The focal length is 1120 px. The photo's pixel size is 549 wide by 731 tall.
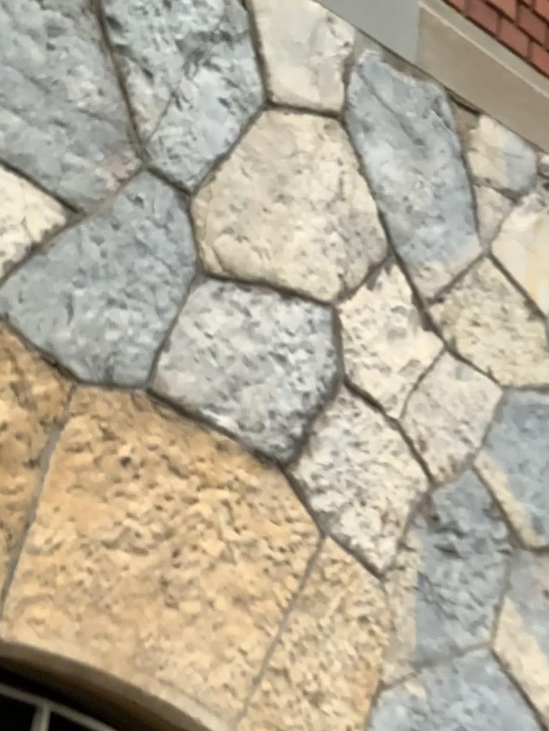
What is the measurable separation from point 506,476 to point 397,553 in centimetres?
42

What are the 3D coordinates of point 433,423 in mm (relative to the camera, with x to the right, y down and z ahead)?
(314, 115, 2201)

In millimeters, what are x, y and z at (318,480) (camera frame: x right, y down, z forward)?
(78, 202, 1973)

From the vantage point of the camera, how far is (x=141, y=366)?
1747mm

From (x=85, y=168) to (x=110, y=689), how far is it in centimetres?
77

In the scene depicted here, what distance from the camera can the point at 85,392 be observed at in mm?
1663

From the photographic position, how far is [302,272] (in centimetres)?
201

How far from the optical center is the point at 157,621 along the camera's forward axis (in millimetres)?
1694

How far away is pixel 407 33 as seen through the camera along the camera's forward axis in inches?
89.3

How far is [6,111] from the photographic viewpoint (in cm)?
161

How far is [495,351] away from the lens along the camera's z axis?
2393 millimetres

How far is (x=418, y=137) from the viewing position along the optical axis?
7.39ft

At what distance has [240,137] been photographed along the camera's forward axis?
193cm

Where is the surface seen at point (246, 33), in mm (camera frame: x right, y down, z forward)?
(-51, -585, 1953)
